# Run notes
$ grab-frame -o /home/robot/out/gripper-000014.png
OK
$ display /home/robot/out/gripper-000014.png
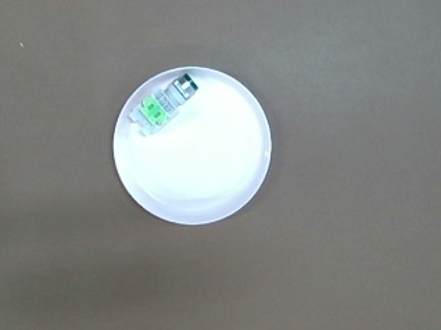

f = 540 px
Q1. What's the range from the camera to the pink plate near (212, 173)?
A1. 25.4 inches

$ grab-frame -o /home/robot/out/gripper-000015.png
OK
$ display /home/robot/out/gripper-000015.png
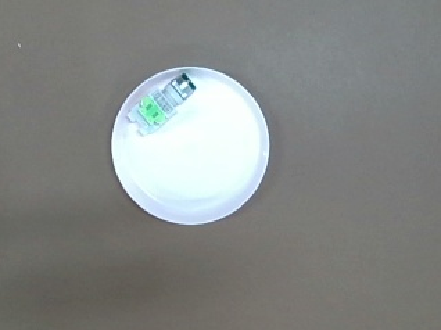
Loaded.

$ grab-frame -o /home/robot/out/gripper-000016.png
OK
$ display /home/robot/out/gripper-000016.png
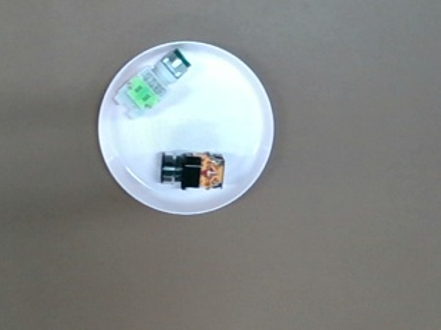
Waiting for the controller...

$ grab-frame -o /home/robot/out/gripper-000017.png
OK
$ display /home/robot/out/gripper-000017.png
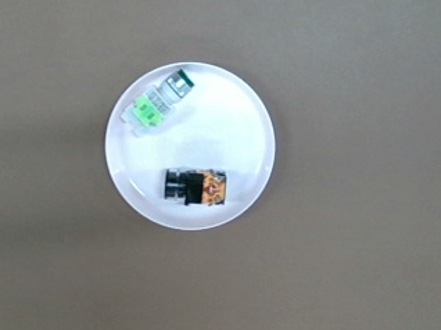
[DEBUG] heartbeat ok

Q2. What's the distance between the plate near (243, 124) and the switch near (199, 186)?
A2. 3.3 inches

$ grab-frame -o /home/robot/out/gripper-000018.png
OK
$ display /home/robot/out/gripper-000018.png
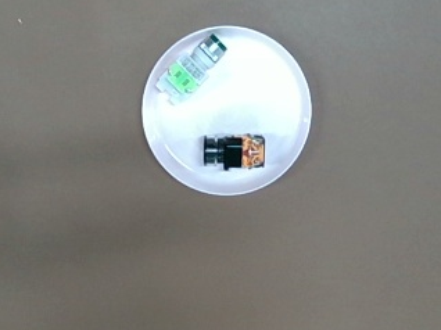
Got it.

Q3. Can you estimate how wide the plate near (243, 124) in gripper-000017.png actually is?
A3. 7.4 inches

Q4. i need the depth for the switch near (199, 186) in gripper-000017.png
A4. 23.2 inches

